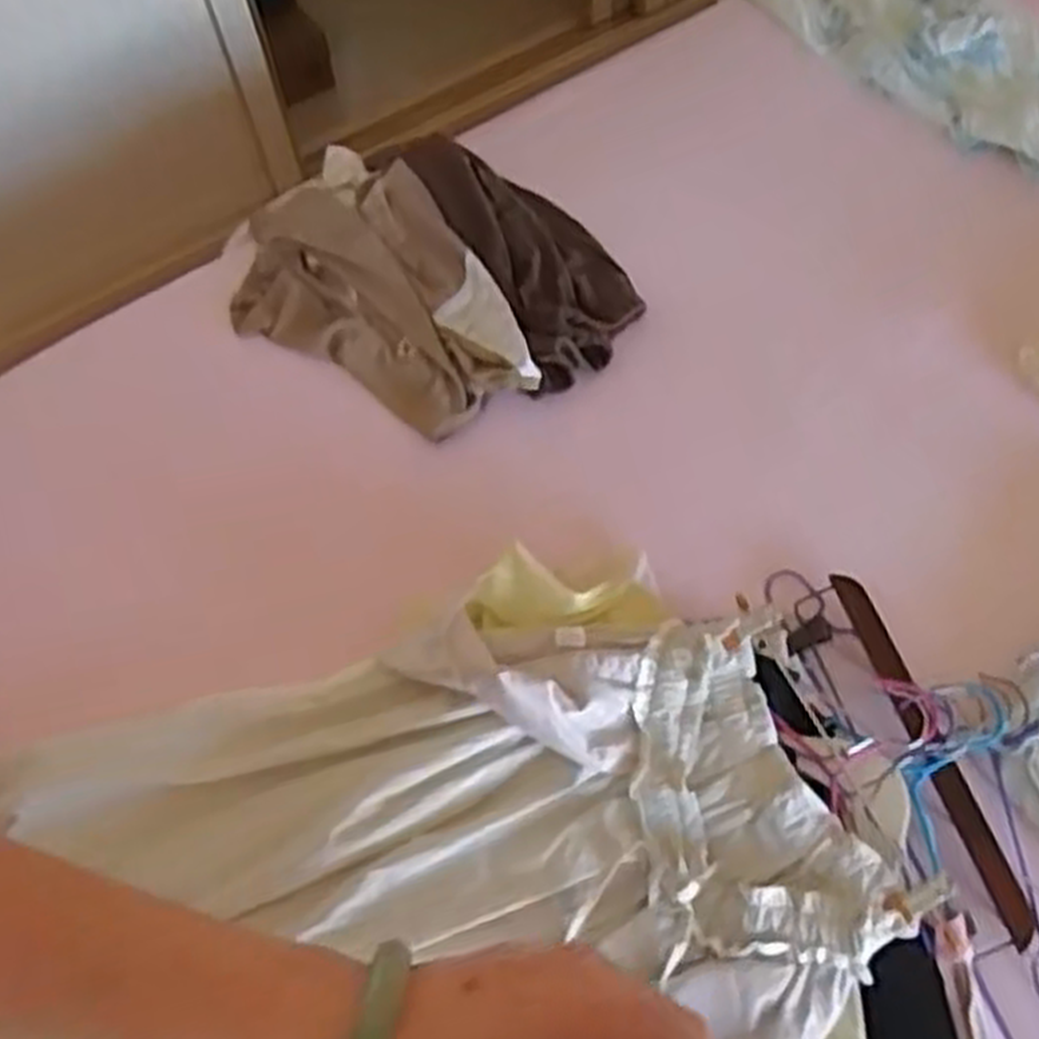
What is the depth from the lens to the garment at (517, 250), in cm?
114.0
